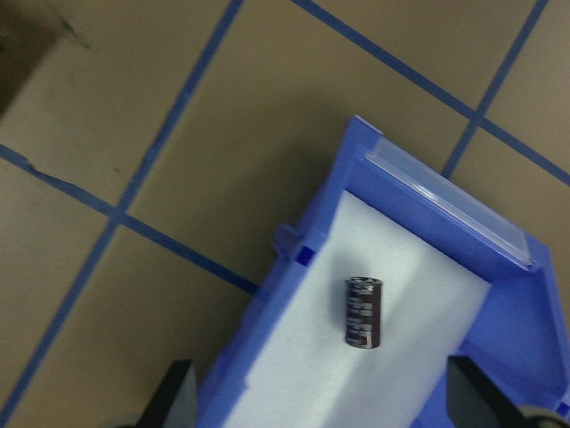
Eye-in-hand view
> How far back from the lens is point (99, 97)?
Point (99, 97) sits about 13.4 inches away.
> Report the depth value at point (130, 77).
It's about 13.5 inches away.
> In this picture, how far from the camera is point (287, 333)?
Roughly 14.0 inches from the viewpoint.
